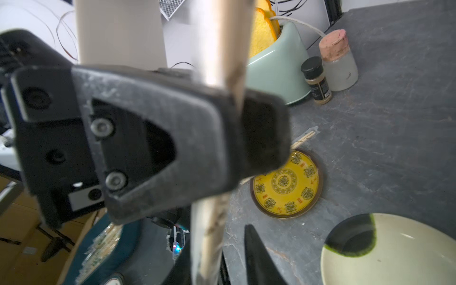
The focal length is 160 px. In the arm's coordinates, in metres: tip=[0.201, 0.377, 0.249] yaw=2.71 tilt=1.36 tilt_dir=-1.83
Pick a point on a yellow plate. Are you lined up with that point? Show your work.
Yellow plate: pixel (285, 190)
Going straight down, the gripper lands at: (224, 232)
Gap right in the picture ≈ -0.014 m (measured parallel to the ground, though from here the point appears right of the landing spot)
Gap up in the picture ≈ 0.145 m
Picture right, in the arm's axes = (cos(yaw), sin(yaw)) = (cos(2.71), sin(2.71)) = (-0.908, 0.418)
Picture up, in the arm's axes = (-sin(yaw), cos(yaw)) = (-0.418, -0.908)
Move = gap right × picture right + gap up × picture up = -0.014 × (-0.908, 0.418) + 0.145 × (-0.418, -0.908) = (-0.048, -0.138) m
Target = tip + move = (0.201, 0.377) + (-0.048, -0.138) = (0.153, 0.239) m
Distance to move = √((-0.048)² + (-0.138)²) = 0.146 m
Lined up (within 0.02 m)? 0.146 ≥ 0.02, so no
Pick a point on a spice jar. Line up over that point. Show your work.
Spice jar: pixel (312, 69)
Going straight down, the gripper lands at: (224, 232)
Gap right in the picture ≈ 0.134 m
Gap up in the picture ≈ 0.307 m
Picture right, in the arm's axes = (cos(yaw), sin(yaw)) = (cos(2.71), sin(2.71)) = (-0.908, 0.418)
Picture up, in the arm's axes = (-sin(yaw), cos(yaw)) = (-0.418, -0.908)
Move = gap right × picture right + gap up × picture up = 0.134 × (-0.908, 0.418) + 0.307 × (-0.418, -0.908) = (-0.250, -0.223) m
Target = tip + move = (0.201, 0.377) + (-0.250, -0.223) = (-0.049, 0.154) m
Distance to move = √((-0.250)² + (-0.223)²) = 0.335 m
Lined up before moving (within 0.02 m)? 0.335 ≥ 0.02, so no
